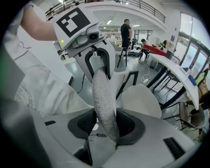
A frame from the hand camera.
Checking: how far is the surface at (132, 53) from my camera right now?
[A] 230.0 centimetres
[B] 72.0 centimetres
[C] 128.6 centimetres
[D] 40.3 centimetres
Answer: [A]
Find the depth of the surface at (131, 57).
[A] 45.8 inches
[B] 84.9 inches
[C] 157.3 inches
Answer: [B]
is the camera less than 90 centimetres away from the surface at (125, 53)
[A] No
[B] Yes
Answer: [A]
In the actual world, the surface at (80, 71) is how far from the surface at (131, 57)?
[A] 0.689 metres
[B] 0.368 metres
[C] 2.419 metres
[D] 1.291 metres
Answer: [C]
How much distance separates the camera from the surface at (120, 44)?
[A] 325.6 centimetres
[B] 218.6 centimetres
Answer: [A]
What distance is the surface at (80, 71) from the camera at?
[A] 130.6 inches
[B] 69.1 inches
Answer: [B]
